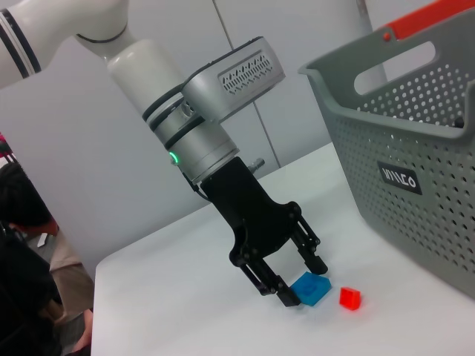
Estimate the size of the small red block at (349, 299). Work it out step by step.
Real size ~ 1.9 cm
Opposite edges: (348, 309), (352, 288)
Size in pixels = sqrt((352 - 348)**2 + (309 - 288)**2) = 21 px
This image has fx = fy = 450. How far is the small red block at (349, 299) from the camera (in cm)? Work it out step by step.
Distance from the camera = focal length * real size / size in pixels = 450 * 1.9 / 21 = 40.7 cm
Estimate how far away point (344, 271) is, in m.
0.47
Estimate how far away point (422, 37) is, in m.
0.54
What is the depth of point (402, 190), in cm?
38.7
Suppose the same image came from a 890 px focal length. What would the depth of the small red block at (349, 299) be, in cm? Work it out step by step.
Distance from the camera = focal length * real size / size in pixels = 890 * 1.9 / 21 = 80.5 cm
